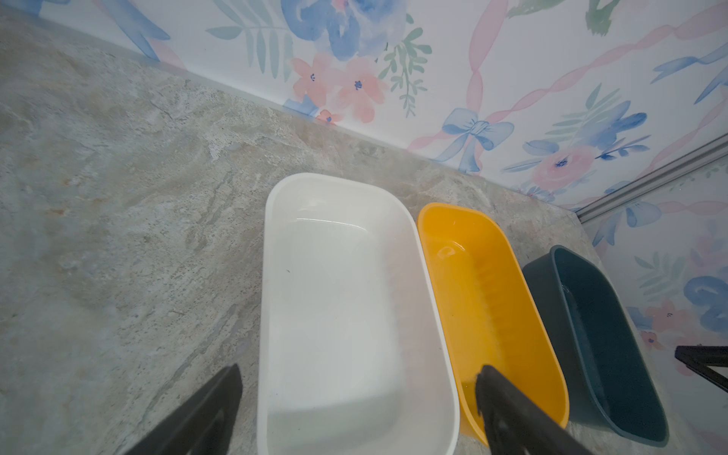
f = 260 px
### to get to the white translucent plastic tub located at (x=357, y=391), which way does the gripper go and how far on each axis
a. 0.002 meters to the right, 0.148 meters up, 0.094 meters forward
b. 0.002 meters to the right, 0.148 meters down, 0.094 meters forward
b

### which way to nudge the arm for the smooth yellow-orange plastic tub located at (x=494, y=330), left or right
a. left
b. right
b

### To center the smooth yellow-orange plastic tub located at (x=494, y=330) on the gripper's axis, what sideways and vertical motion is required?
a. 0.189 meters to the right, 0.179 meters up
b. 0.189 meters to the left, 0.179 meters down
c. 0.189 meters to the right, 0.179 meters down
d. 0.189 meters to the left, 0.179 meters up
c

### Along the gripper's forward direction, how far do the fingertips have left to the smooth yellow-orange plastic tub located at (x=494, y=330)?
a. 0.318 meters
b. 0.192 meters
b

